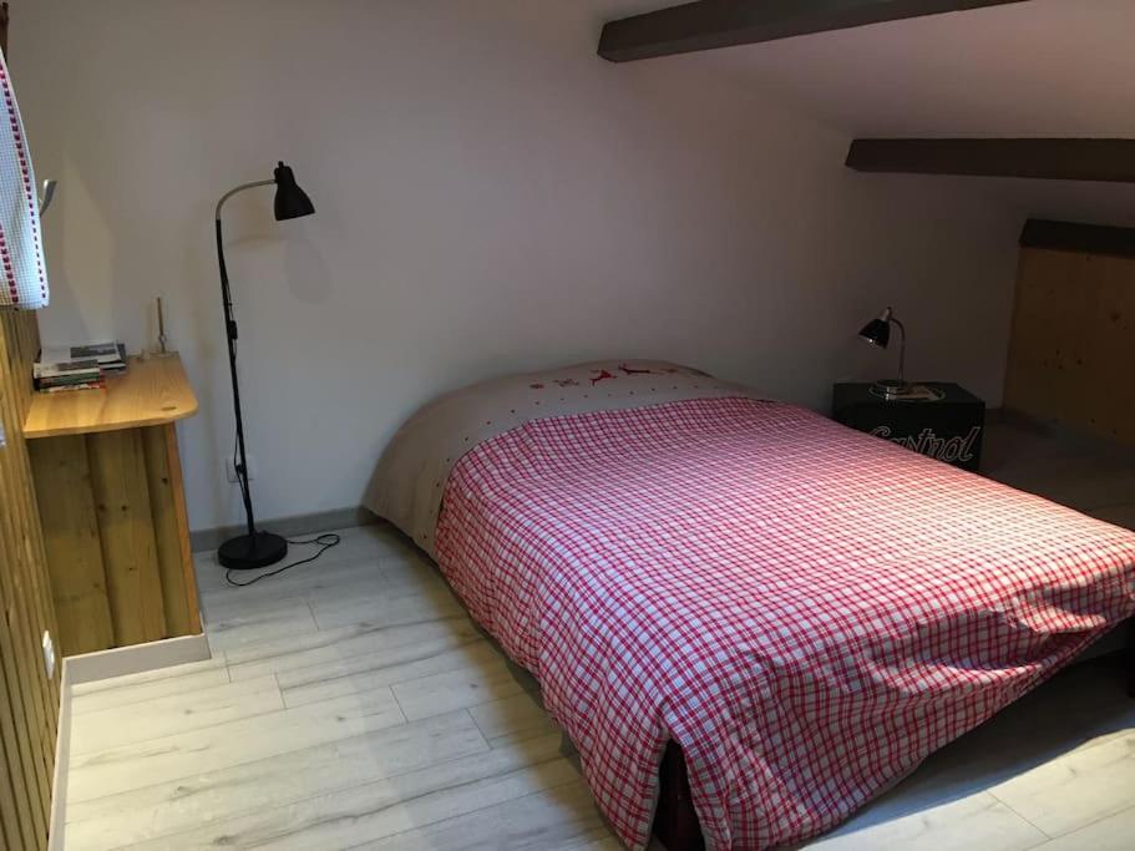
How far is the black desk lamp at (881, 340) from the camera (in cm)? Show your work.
Edges: (877, 316), (903, 394)
Physical size ≈ 34.0 cm
Apparent size = √((903 − 877)² + (394 − 316)²) = 82 px
Focal length ≈ 960 px
Distance from the camera = focal length × physical size ÷ apparent size = 960 × 34.0 ÷ 82 = 398.0 cm
